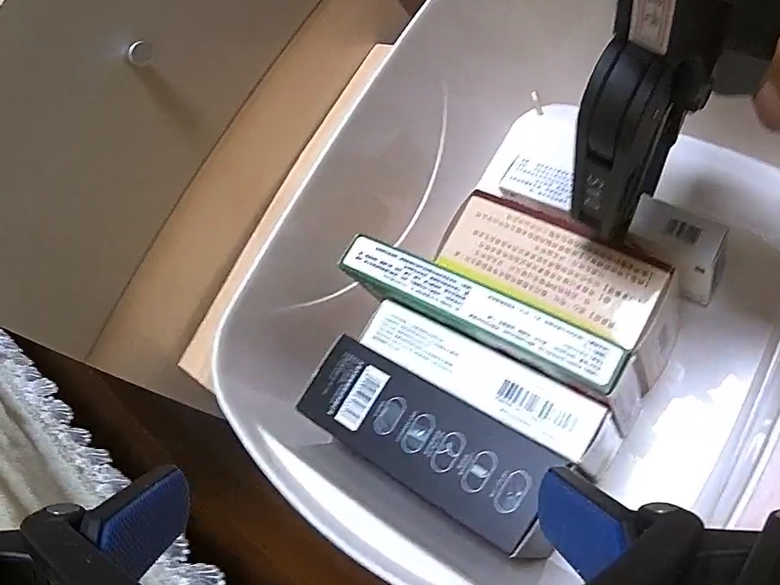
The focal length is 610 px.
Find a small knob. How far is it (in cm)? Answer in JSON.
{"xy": [140, 53], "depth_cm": 33.5}
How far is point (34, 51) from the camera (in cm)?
29.1
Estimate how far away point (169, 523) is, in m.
0.118
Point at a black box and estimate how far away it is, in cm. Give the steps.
Location: (436, 454)
Edge pixels: (415, 492), (467, 405)
Size in the image = sqrt((467 - 415)^2 + (492 - 405)^2) = 101 px
Real size ≈ 3.9 cm
Distance from the camera = focal length * real size / size in the image = 610 * 3.9 / 101 = 23.6 cm
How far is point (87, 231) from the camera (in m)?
0.360
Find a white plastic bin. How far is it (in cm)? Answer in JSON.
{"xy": [243, 390], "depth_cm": 25.9}
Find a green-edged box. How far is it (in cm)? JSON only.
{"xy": [476, 309], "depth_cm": 23.5}
